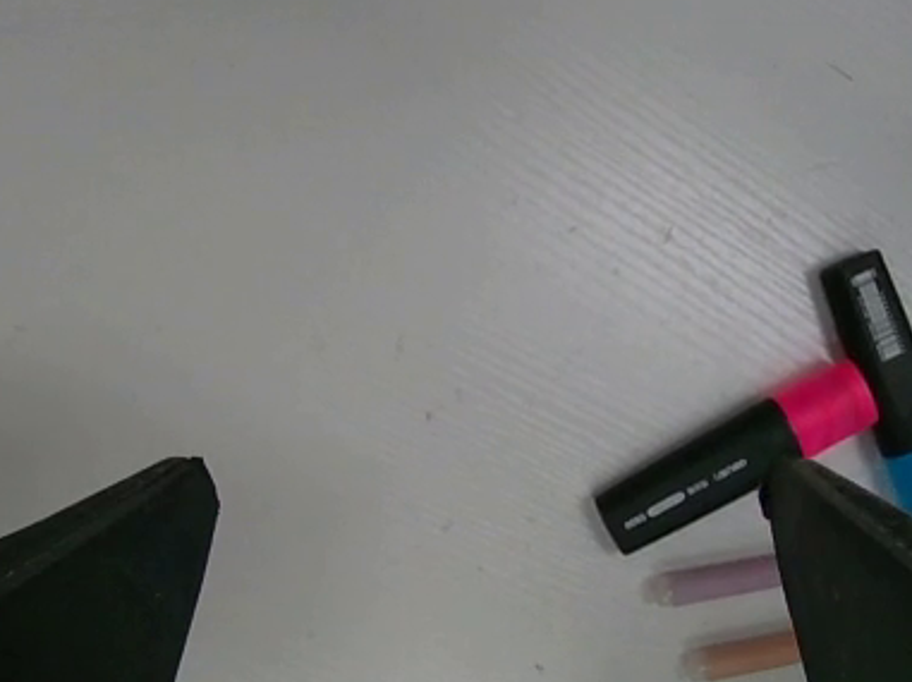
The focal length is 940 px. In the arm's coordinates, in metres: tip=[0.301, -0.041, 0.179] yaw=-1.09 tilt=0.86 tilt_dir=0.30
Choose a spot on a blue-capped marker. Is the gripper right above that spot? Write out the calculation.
Blue-capped marker: pixel (872, 326)
Going straight down, the gripper lands at: (405, 400)
Error right in the image ≈ 0.165 m
Error up in the image ≈ 0.024 m
Image right, in the arm's axes = (cos(yaw), sin(yaw)) = (cos(-1.09), sin(-1.09)) = (0.462, -0.887)
Image up, in the arm's axes = (-sin(yaw), cos(yaw)) = (0.887, 0.462)
Move = error right * image right + error up * image up = 0.165 * (0.462, -0.887) + 0.024 * (0.887, 0.462) = (0.098, -0.135) m
New position = tip + move = (0.301, -0.041) + (0.098, -0.135) = (0.399, -0.176) m
Length of the move = sqrt(0.098^2 + (-0.135)^2) = 0.167 m
Lined up (within 0.02 m)? 0.167 >= 0.02, so no
